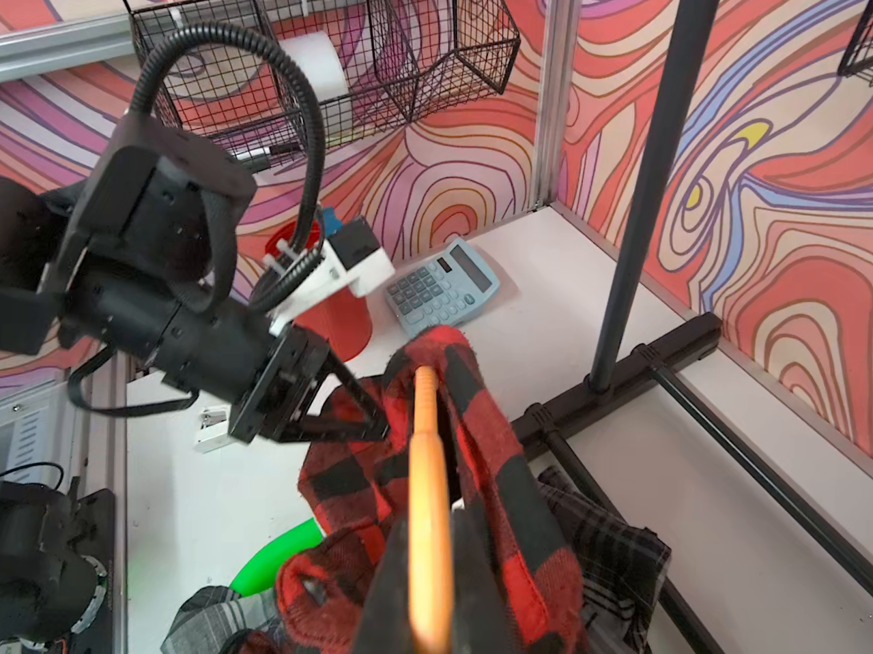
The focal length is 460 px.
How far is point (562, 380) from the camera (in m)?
0.58
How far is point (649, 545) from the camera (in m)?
0.27
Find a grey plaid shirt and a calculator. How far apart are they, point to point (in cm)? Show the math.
Grey plaid shirt: pixel (622, 547), depth ≈ 8.0 cm
Calculator: pixel (441, 287), depth ≈ 66.9 cm
Difference in the image plane ≈ 3.9 cm
Depth difference = 66.9 - 8.0 = 58.9 cm
Distance = √(difference in the image plane² + depth difference²) = √(3.9² + 58.9²) = 59.0 cm
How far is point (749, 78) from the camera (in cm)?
50.6
